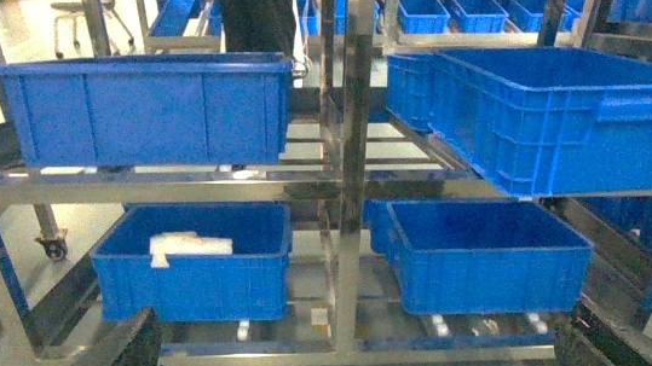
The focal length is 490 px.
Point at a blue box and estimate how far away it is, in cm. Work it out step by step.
Pixel: (240, 286)
Edges: (93, 262), (288, 262)
Size in pixels = 288 - 93 = 195 px
Physical size: about 41.6 cm
Distance = focal length * physical size / size in pixels = 490 * 41.6 / 195 = 104.5 cm
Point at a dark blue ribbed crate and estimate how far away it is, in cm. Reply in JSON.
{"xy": [548, 121], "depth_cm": 67.1}
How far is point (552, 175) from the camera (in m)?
0.710
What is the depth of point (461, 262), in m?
1.082
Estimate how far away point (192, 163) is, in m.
0.849
